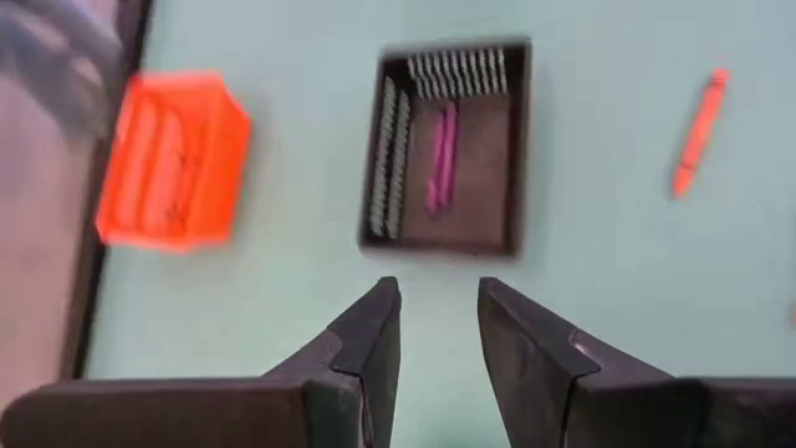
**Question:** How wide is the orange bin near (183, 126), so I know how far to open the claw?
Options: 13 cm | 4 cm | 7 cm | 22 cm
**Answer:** 13 cm

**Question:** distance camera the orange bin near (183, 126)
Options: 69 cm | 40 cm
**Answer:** 40 cm

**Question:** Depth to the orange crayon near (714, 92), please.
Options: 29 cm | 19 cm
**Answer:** 29 cm

